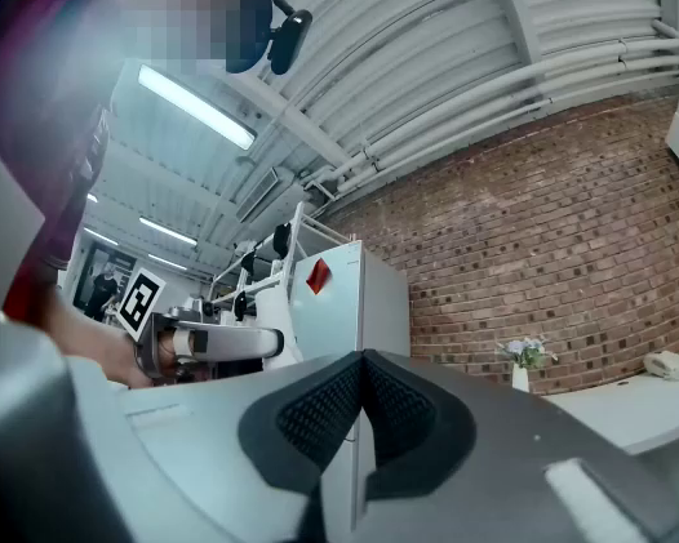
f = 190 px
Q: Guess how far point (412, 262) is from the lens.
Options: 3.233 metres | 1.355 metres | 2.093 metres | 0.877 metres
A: 1.355 metres
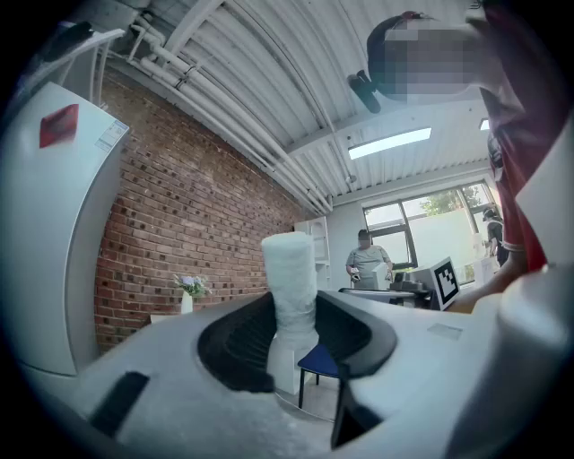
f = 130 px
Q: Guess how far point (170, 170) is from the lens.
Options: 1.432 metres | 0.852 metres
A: 0.852 metres
